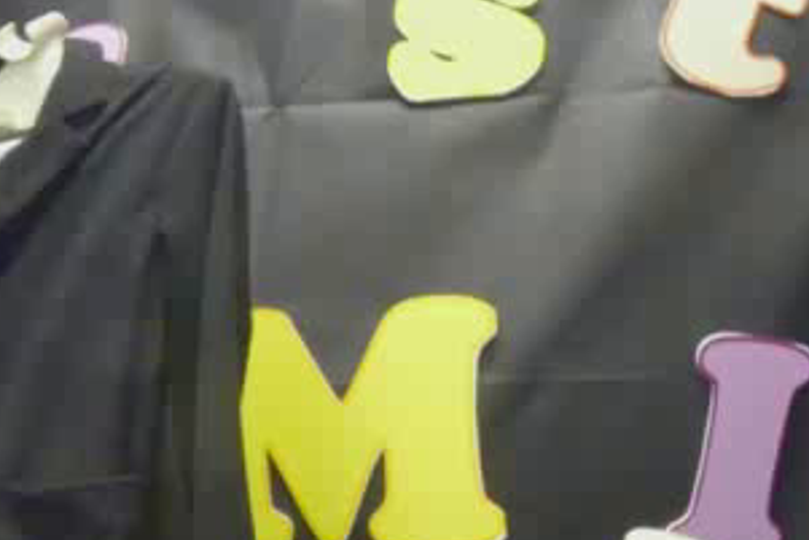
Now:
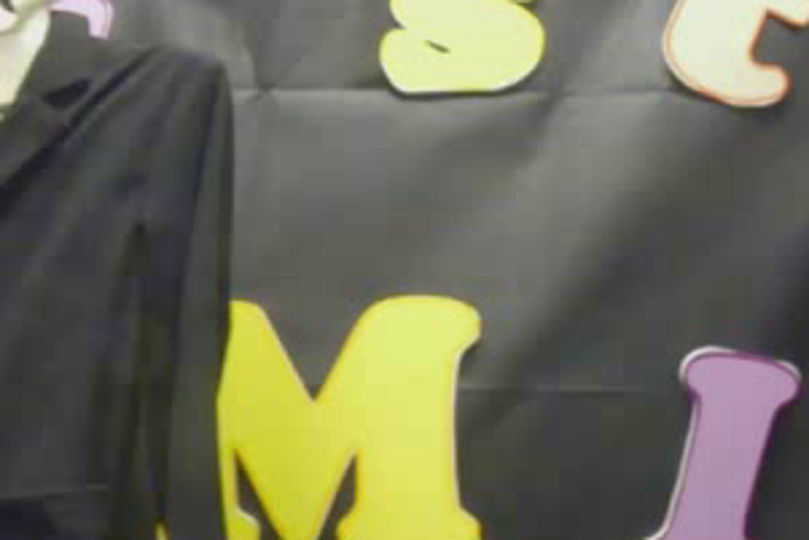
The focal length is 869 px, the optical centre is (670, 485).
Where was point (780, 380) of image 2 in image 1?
[796, 361]
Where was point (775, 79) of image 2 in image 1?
[772, 68]
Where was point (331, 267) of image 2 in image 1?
[351, 272]
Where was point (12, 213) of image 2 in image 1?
[38, 229]
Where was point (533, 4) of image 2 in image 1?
[531, 9]
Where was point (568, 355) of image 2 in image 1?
[584, 346]
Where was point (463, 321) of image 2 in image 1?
[481, 317]
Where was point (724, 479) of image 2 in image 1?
[745, 462]
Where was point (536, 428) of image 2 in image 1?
[556, 418]
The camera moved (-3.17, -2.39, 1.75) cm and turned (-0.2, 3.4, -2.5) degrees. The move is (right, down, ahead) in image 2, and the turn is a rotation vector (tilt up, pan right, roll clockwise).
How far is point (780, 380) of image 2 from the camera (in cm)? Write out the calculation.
Same point in image 1: (796, 361)
Lens distortion: too large to triangulate
Depth ~ 102.9 cm
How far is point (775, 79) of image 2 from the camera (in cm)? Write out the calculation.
Same point in image 1: (772, 68)
Lens distortion: too large to triangulate
Depth ~ 98.0 cm
